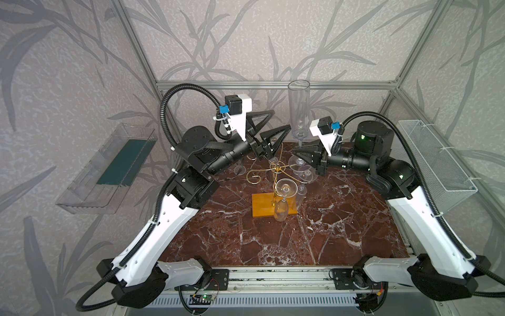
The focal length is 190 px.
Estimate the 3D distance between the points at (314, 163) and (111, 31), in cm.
87.2
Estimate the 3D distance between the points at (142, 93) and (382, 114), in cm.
124.4
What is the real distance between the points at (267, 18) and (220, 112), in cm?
62.0
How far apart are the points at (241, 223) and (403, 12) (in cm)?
110.0
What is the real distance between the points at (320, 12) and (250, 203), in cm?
87.0
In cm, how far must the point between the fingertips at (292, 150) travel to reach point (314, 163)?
7.1
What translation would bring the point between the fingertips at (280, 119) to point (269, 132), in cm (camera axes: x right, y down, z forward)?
-2.7, 3.8, -5.6
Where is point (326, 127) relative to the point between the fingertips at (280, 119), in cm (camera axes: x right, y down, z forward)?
9.9, 2.4, -3.5
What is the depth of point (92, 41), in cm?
63.9
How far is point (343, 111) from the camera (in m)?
1.12
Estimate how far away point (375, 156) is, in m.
0.41
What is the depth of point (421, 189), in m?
0.41
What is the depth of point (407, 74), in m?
0.91
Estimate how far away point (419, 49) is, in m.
0.82
